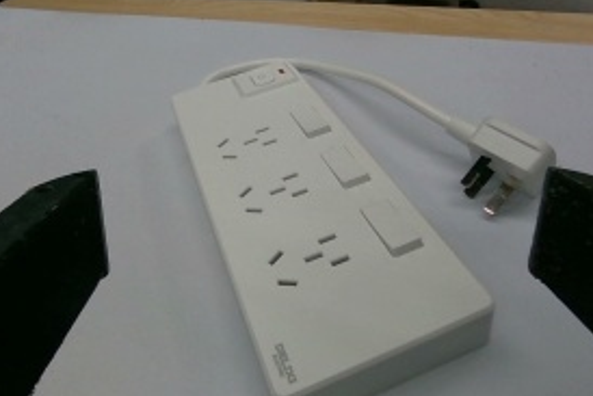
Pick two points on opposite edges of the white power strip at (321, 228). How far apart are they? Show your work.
Physical size ≈ 8.3 cm
Endpoints: (226, 263), (405, 198)
Size in the image = √((405 - 226)² + (263 - 198)²) = 190 px
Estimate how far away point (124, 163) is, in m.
0.303
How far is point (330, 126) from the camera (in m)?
0.257
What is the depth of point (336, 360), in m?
0.160
